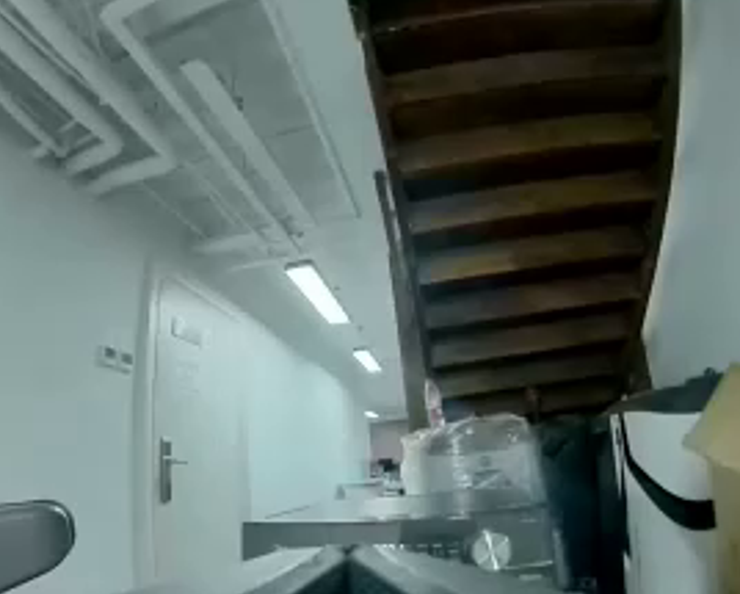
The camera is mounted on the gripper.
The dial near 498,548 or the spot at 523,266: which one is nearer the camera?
dial near 498,548
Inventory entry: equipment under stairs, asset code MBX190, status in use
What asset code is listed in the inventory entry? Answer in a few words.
MBX190
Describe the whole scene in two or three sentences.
The camera looks upward along a white corridor with a closed door on the left and pipes and strip lights overhead. The underside of a dark wooden staircase fills the upper right. In front of the gripper is a grey surface or device with a round silver knob, with a clear plastic-wrapped item behind it.
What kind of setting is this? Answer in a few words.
An indoor corridor beneath a staircase
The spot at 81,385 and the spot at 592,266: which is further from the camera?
spot at 592,266
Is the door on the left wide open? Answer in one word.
No
